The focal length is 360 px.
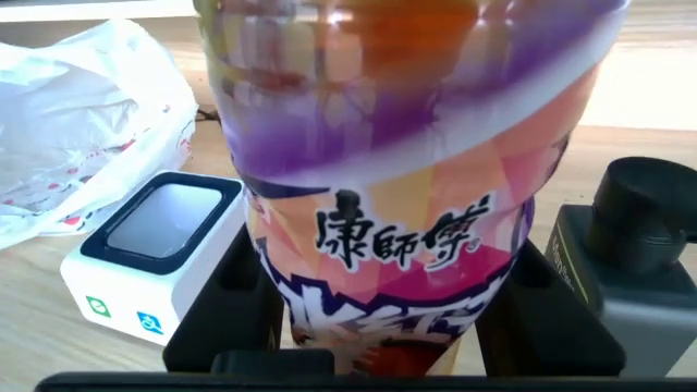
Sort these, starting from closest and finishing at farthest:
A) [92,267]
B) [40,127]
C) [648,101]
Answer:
[92,267], [648,101], [40,127]

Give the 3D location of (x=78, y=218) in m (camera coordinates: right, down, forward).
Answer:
(-0.262, 0.021, 0.348)

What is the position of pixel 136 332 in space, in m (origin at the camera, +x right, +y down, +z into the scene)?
(-0.140, 0.090, 0.237)

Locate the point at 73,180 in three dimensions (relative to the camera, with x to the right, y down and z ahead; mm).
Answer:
(-344, -21, 447)

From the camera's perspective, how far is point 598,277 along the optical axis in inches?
5.57

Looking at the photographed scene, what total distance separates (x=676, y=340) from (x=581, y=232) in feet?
0.162

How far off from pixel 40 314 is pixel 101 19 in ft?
1.489

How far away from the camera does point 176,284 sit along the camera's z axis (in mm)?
208

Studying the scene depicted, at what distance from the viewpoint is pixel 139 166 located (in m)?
0.360

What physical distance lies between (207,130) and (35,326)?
326 millimetres

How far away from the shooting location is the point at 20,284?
308 mm

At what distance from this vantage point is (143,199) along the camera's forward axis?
0.278 meters

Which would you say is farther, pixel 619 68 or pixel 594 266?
pixel 619 68

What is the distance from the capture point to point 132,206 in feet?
0.901

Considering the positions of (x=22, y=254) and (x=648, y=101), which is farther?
(x=648, y=101)

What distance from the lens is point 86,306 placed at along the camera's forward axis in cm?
24.6

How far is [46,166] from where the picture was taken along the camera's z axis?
483mm

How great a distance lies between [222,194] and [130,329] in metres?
0.108

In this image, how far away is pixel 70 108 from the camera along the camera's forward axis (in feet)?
1.651

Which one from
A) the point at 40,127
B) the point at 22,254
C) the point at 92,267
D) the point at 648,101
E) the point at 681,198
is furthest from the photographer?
the point at 40,127

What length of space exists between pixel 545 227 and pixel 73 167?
1.860 feet

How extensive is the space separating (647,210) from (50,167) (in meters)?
0.623

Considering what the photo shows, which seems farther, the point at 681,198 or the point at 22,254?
the point at 22,254
